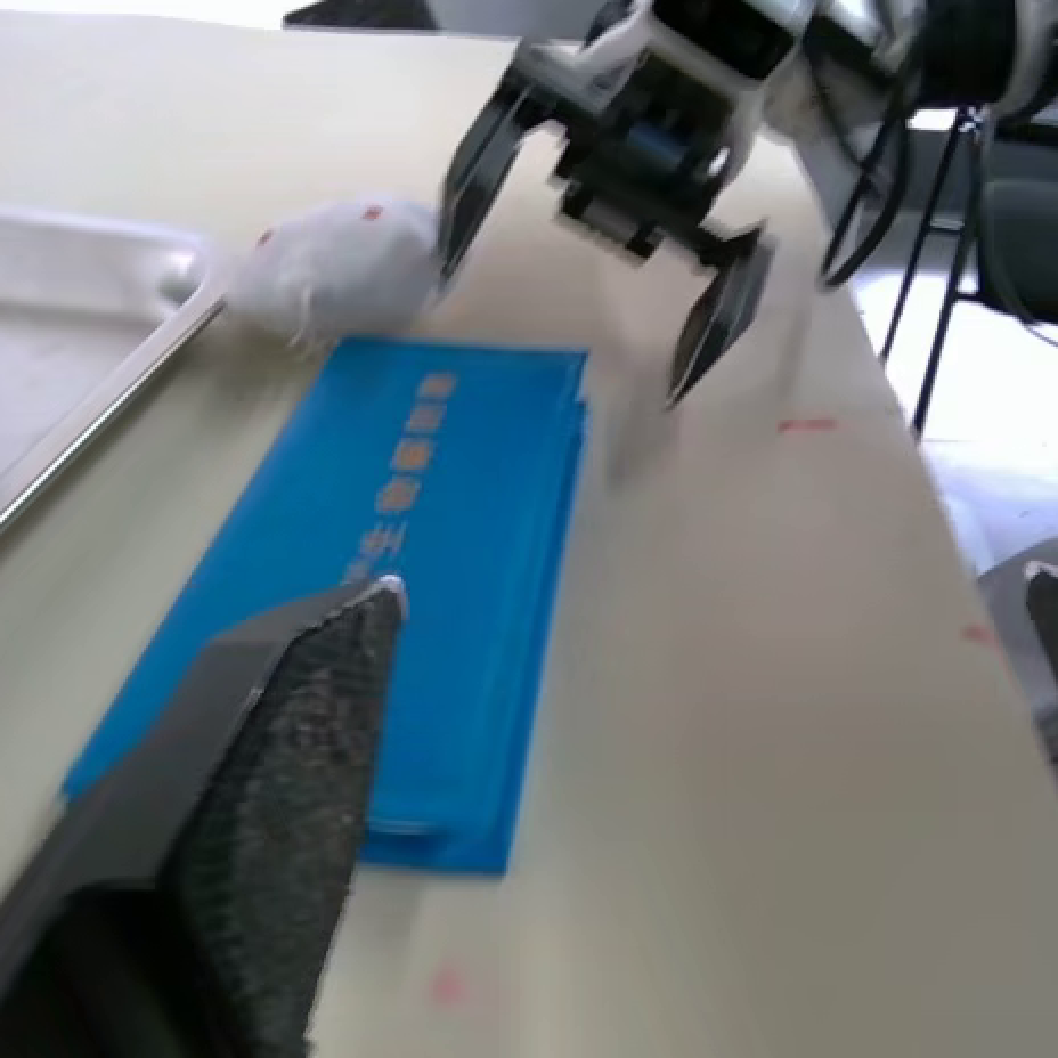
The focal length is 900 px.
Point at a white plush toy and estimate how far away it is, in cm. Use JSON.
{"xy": [347, 270], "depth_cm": 28.8}
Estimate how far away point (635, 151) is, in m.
0.277
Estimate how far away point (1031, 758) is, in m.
0.208
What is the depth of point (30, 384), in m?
0.299
